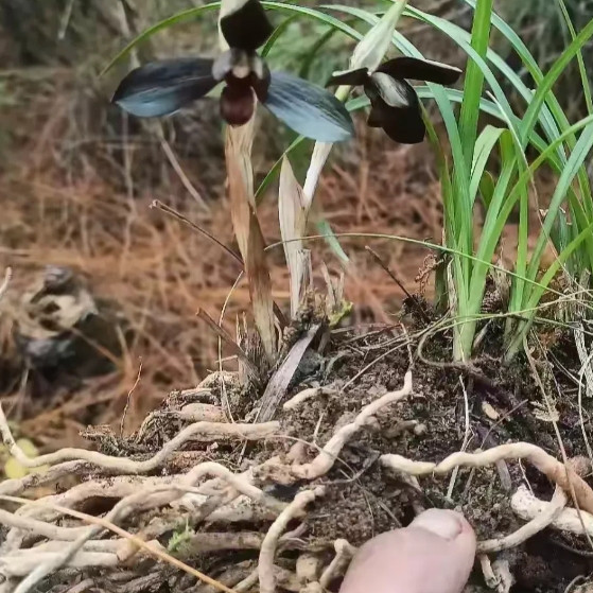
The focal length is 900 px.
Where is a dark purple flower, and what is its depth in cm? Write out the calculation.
Location: (238, 83)
Endpoints: (129, 72), (344, 106)
Apparent span = √((344 − 129)² + (106 − 72)²) = 218 px
Physical span ≈ 4.1 cm
Distance from the camera = focal length × physical span / apparent span = 900 × 4.1 / 218 = 16.9 cm
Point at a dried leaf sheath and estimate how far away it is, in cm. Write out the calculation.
Location: (249, 233)
Endpoints: (234, 127), (268, 363)
Apparent span = √((268 − 234)² + (363 − 127)²) = 238 px
Physical span ≈ 5.1 cm
Distance from the camera = focal length × physical span / apparent span = 900 × 5.1 / 238 = 19.3 cm
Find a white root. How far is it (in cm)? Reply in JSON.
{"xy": [274, 540], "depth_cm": 16.6}
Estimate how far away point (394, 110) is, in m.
0.185
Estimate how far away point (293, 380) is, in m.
0.199
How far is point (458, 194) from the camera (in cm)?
20.6
